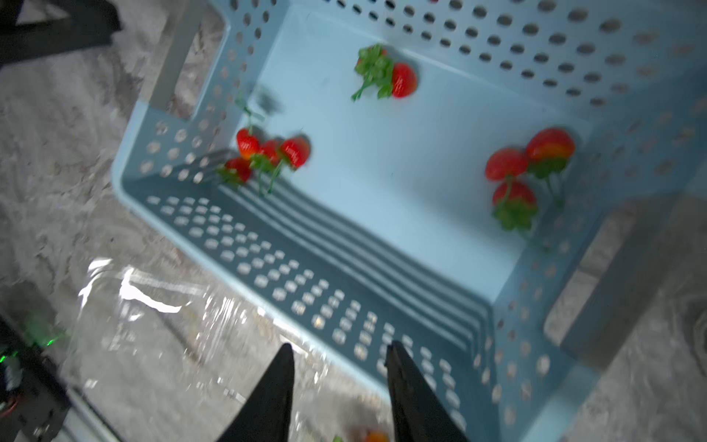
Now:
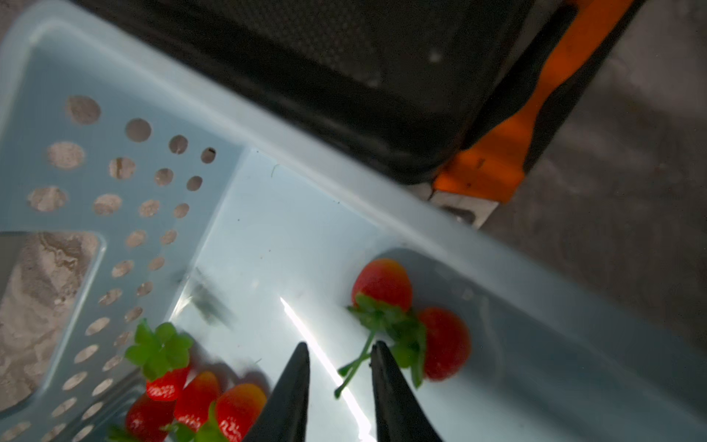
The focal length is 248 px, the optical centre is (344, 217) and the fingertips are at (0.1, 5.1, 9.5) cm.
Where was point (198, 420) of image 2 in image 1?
[270, 155]
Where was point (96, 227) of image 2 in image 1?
[228, 13]
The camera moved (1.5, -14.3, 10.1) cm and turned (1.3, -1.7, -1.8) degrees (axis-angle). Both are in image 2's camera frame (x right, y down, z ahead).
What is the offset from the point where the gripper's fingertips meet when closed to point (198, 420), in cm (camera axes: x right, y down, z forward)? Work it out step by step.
In image 1: (270, 155)
Lens distortion: small, but non-square pixels can throw off triangulation
Depth by eye ≈ 12.3 cm
Right of the camera ≈ -7.3 cm
Down from the camera ≈ 9.4 cm
From the fingertips = (right, down, depth) − fingertips = (-7.3, 9.4, 12.3) − (0.1, 5.1, 9.5) = (-7.4, 4.3, 2.8) cm
Between the fingers? no
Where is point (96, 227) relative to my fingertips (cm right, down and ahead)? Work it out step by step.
In image 1: (228, 13)
Lens distortion: small, but non-square pixels can throw off triangulation
Depth by eye ≈ 9.6 cm
Right of the camera = (x − centre x) × depth ÷ focal length = (96 − 344) × 9.6 ÷ 248 = -9.6 cm
Down from the camera = (y − centre y) × depth ÷ focal length = (227 − 217) × 9.6 ÷ 248 = 0.4 cm
From the fingertips = (right, down, depth) − fingertips = (-9.6, 0.4, 9.6) − (0.1, 5.1, 9.5) = (-9.7, -4.7, 0.1) cm
Between the fingers? no
